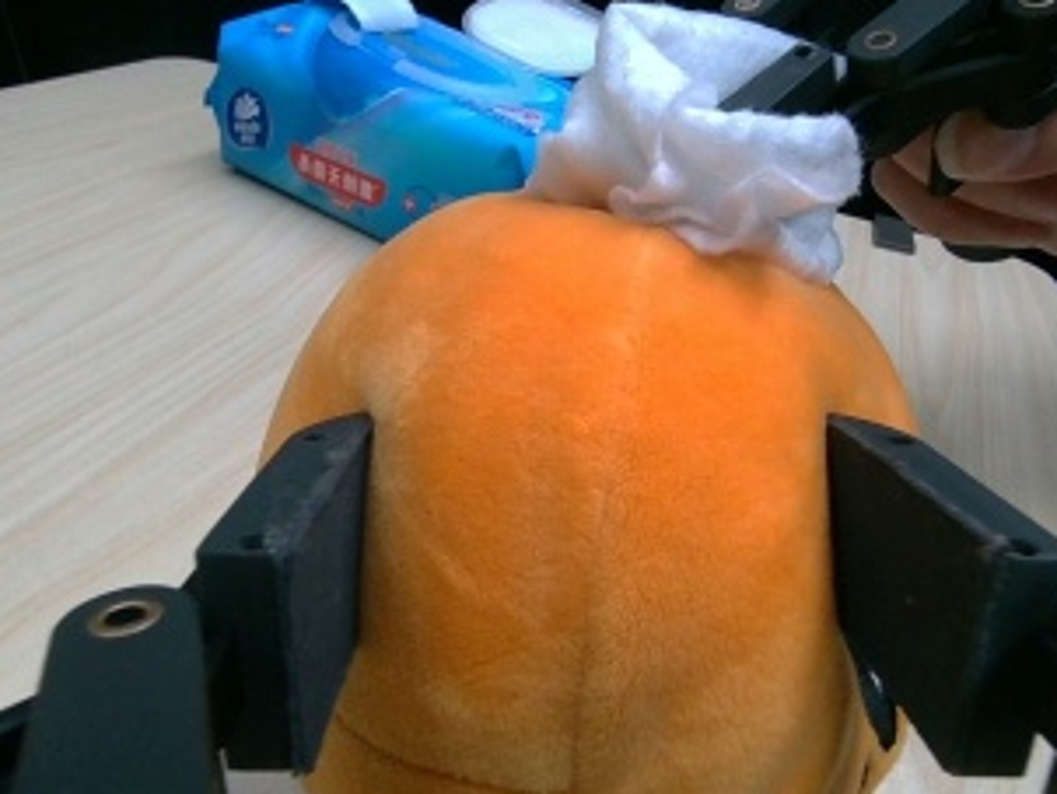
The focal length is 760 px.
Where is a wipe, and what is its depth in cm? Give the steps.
Position in the image: (743, 180)
Opposite edges: (580, 87), (859, 180)
Size in pixels = √((859 − 580)² + (180 − 87)²) = 294 px
True size ≈ 4.1 cm
Distance from the camera = focal length × true size / size in pixels = 760 × 4.1 / 294 = 10.6 cm
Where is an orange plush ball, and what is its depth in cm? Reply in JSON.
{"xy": [603, 687], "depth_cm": 7.5}
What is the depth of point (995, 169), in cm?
14.3
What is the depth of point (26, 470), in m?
0.20
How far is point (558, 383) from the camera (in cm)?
8.0
